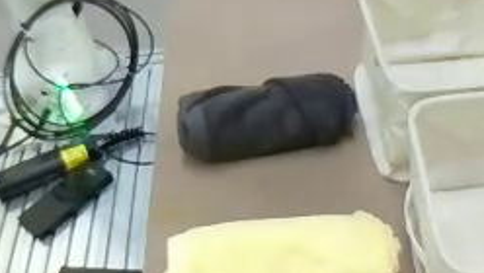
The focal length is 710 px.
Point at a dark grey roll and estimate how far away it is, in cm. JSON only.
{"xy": [287, 114], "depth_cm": 81.1}
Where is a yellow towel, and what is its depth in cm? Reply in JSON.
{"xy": [254, 266], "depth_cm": 65.8}
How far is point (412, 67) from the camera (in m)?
0.925
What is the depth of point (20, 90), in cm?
111.2
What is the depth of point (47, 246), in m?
0.978
